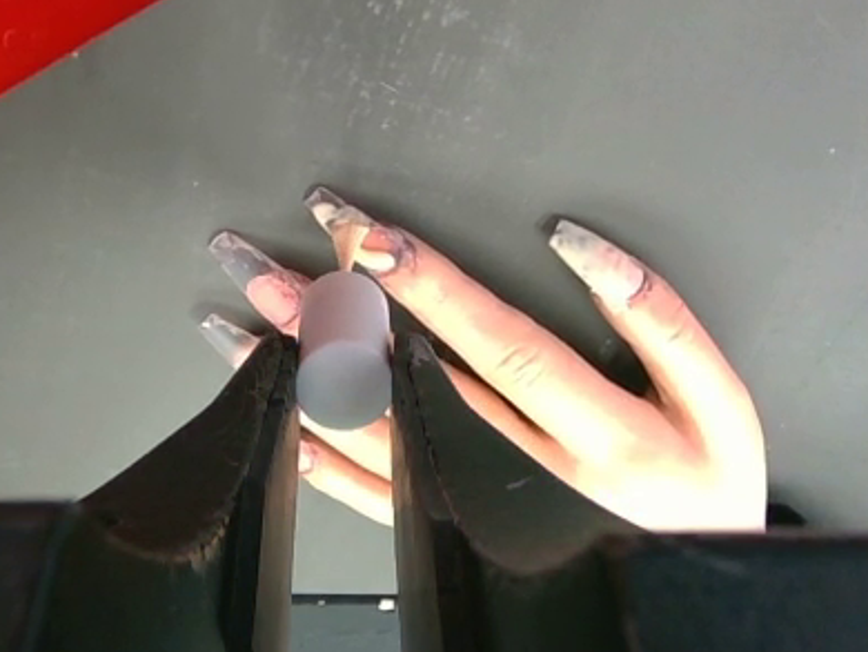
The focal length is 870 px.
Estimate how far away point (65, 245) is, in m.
0.175
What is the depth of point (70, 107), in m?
0.160
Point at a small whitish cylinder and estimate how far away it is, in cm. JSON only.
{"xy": [343, 330], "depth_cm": 13.6}
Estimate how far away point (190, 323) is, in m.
0.193
